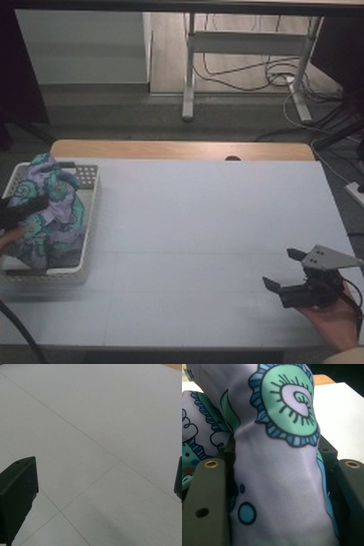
I want to know how far the point at (256,371) is from the patterned cloth @ (279,421). Measure in meters. Tell me briefly.
About 0.03m apart.
Depth-wise, the patterned cloth @ (279,421) or the point at (329,394): which comes first? Answer in a sentence.
It looks like the patterned cloth @ (279,421) is nearer.
Is the point at (223,438) less than 0.09m away from where the picture was taken? (yes/no)
no
What's the distance to the point at (256,371) from the camera position in meters? Tell me briefly.
About 0.08m.
